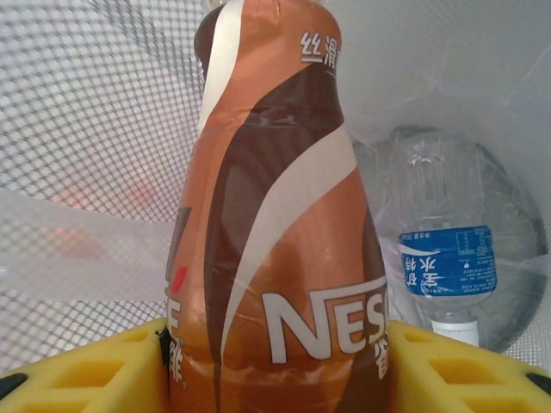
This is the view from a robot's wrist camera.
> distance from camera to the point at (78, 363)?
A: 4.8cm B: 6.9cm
B: 6.9cm
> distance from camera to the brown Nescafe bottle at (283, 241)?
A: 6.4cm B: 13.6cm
A: 6.4cm
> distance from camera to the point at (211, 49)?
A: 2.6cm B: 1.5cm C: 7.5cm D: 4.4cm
C: 7.5cm
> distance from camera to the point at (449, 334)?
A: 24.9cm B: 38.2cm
A: 24.9cm
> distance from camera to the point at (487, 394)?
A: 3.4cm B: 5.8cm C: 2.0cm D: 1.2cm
B: 5.8cm
